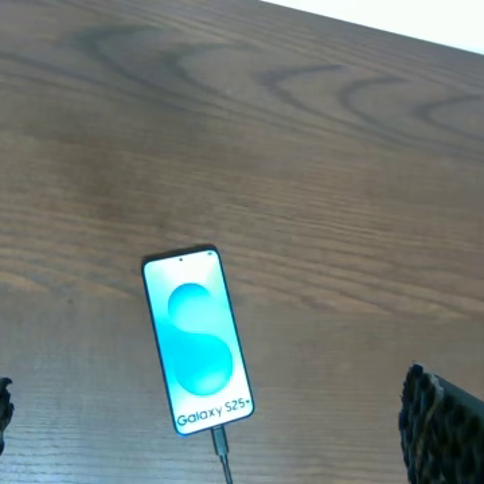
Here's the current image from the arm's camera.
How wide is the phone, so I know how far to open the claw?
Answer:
About 74 mm
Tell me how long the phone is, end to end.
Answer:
About 162 mm
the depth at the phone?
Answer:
About 390 mm
